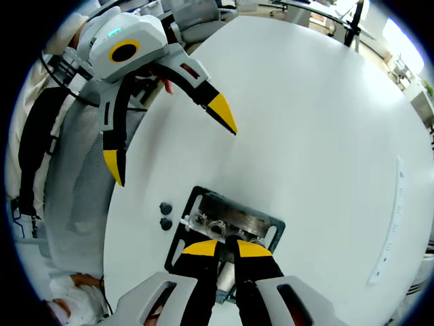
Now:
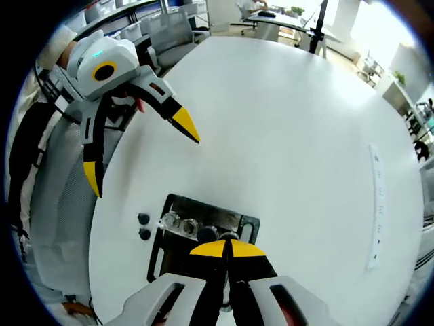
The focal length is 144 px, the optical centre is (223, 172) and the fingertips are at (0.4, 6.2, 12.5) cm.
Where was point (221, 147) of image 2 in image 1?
[254, 141]
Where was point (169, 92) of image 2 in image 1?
[204, 75]
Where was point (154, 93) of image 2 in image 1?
[187, 75]
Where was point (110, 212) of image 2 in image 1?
[131, 197]
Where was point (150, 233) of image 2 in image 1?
[172, 224]
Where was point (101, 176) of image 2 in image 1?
[123, 165]
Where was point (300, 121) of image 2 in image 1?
[333, 122]
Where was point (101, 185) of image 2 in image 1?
[123, 175]
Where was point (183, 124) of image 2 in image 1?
[219, 113]
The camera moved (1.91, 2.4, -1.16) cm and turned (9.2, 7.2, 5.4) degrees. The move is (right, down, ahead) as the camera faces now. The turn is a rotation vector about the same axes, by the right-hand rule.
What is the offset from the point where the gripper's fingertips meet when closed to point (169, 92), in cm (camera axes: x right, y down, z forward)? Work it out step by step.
Same point in image 1: (204, 75)
Lens distortion: too large to triangulate
Estimated depth ≈ 15.1 cm
Right of the camera ≈ -6.7 cm
Down from the camera ≈ -10.0 cm
From the fingertips = (right, down, depth) - fingertips = (-6.7, -10.0, 15.1) - (0.4, 6.2, 12.5) = (-7.1, -16.2, 2.6) cm
Would closing now pinch that exact spot? no
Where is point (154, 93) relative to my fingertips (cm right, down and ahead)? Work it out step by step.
Same point in image 1: (187, 75)
Lens distortion: too large to triangulate
Estimated depth ≈ 14.3 cm
Right of the camera ≈ -8.4 cm
Down from the camera ≈ -9.7 cm
From the fingertips = (right, down, depth) - fingertips = (-8.4, -9.7, 14.3) - (0.4, 6.2, 12.5) = (-8.8, -15.9, 1.8) cm
Would closing now pinch that exact spot? no
